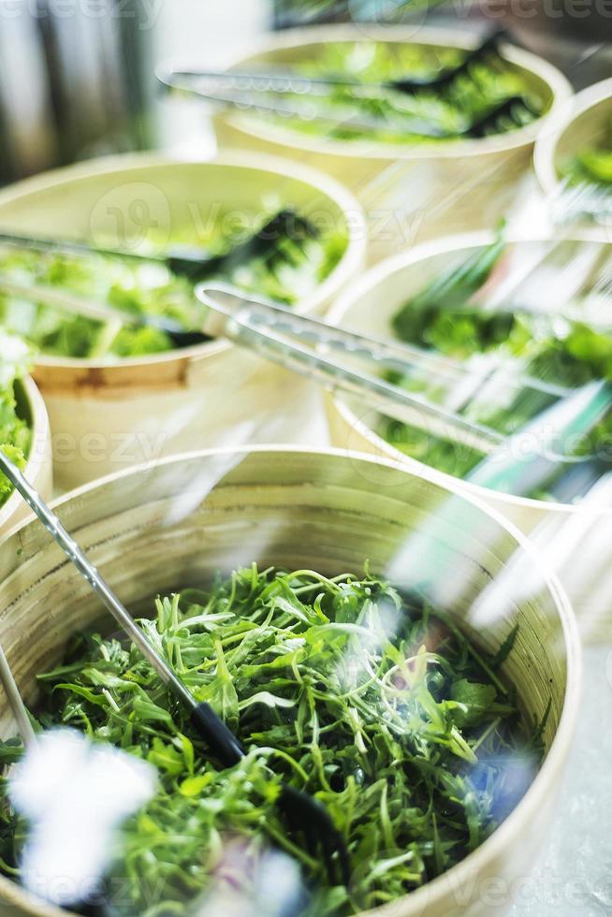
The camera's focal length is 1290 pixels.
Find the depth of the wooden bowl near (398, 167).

The depth is 86.5 centimetres.

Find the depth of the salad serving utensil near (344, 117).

The depth is 98.5 centimetres.

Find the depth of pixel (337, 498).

The depth is 67.9 centimetres.

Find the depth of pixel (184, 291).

The depth is 85.2 centimetres.

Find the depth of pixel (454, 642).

The depth is 66.0 centimetres.

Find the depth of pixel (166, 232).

The depth is 94.4 centimetres.

